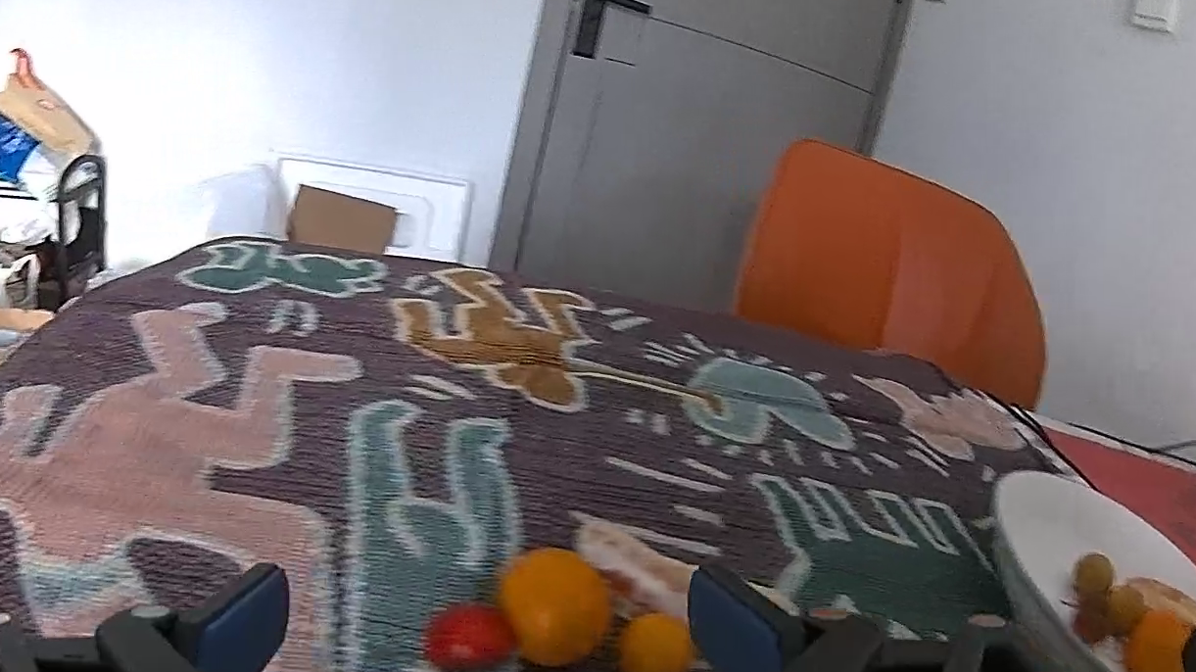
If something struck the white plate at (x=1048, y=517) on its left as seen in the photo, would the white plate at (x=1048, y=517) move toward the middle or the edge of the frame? The edge.
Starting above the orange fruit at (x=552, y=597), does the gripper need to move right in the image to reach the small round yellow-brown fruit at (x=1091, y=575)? Yes.
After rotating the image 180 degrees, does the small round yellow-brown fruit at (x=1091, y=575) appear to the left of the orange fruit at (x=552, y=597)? Yes.
